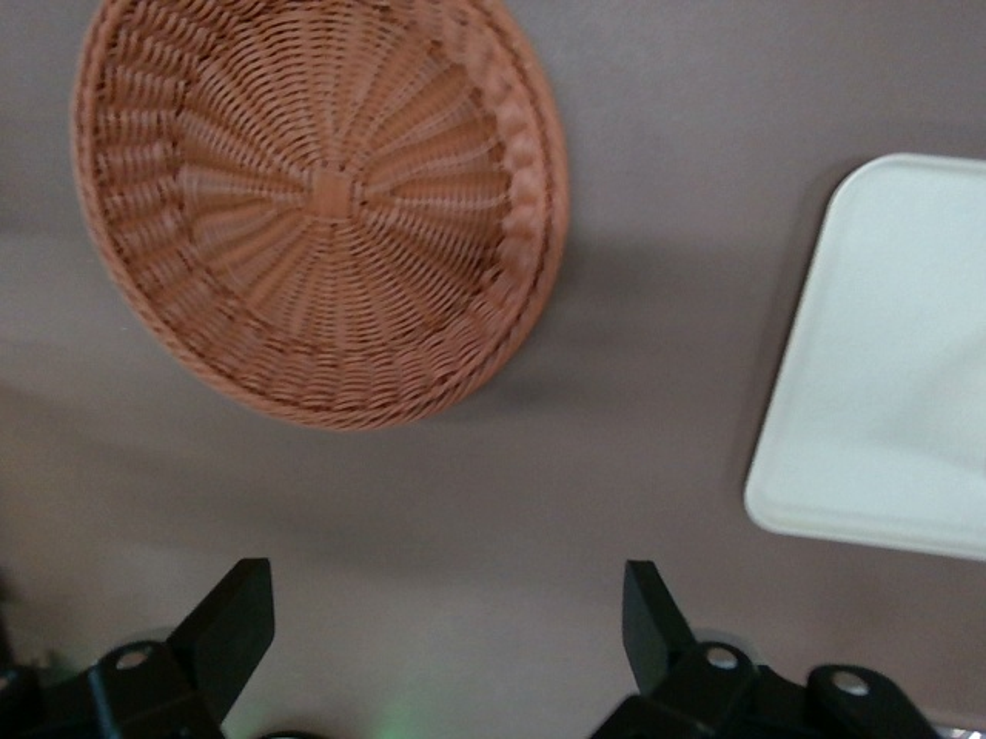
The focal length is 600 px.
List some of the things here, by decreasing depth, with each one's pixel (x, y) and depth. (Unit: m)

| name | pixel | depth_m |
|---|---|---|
| white plastic tray | [874, 430] | 0.416 |
| round wicker basket | [341, 214] | 0.391 |

